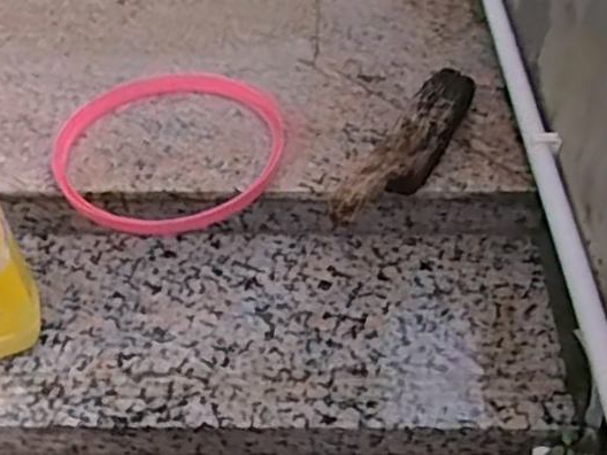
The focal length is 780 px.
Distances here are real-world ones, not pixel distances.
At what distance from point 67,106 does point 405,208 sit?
42.6cm

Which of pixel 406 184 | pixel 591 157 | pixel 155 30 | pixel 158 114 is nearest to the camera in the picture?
pixel 591 157

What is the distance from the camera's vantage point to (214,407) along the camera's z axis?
29.35 inches

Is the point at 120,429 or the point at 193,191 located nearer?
the point at 120,429

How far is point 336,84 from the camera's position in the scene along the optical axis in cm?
93.7

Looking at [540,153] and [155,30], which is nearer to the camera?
[540,153]

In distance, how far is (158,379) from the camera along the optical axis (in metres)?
0.77

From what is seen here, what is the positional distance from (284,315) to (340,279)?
73 mm

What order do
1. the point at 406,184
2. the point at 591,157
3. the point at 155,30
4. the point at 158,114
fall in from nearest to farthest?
the point at 591,157
the point at 406,184
the point at 158,114
the point at 155,30

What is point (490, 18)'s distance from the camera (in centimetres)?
98.8

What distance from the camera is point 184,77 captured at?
0.96m

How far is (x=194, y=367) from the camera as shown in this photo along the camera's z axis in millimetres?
779

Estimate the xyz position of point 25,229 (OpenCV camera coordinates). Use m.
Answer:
(-0.315, 0.002, 0.895)

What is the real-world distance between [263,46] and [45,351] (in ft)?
1.51

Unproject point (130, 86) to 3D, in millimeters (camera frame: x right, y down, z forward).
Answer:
(-210, -171, 954)

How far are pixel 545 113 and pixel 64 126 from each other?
542 millimetres

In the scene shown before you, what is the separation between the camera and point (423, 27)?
0.99 meters

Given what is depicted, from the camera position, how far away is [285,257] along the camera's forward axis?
86.3 cm

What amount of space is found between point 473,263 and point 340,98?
9.88 inches

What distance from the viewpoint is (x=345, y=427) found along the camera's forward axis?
729 millimetres

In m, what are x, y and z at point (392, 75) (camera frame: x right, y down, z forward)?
(0.108, -0.185, 0.945)

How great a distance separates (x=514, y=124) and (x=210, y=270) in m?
0.37
